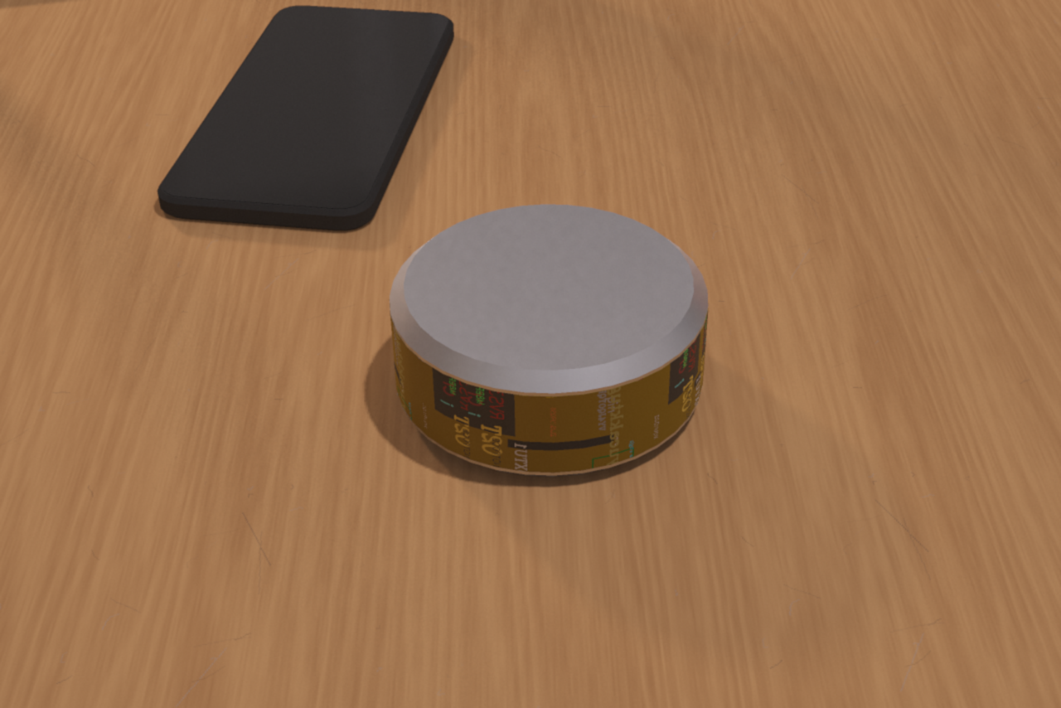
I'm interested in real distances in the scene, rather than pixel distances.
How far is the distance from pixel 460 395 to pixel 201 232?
148 millimetres

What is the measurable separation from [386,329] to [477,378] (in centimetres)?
7.7

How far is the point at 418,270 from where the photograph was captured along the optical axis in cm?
40.9

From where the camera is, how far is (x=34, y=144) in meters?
0.537

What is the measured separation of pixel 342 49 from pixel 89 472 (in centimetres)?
23.3

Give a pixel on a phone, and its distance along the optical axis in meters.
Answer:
(312, 120), 0.531 meters

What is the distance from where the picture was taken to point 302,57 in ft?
1.870

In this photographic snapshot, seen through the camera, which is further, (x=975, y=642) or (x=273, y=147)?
(x=273, y=147)

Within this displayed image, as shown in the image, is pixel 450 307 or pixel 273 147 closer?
pixel 450 307

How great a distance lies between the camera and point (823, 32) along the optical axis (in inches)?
23.63

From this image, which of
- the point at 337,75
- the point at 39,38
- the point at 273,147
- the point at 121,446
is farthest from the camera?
the point at 39,38

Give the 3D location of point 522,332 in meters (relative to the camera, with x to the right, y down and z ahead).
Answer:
(-0.002, -0.006, 0.387)

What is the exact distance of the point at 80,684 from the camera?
0.342m

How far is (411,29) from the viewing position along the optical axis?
58.8cm

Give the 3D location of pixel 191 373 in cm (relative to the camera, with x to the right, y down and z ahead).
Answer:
(-9.6, 0.6, 43.2)

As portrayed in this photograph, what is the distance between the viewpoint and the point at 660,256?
41.3 centimetres

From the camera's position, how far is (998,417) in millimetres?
412

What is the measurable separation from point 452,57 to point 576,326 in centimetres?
22.9
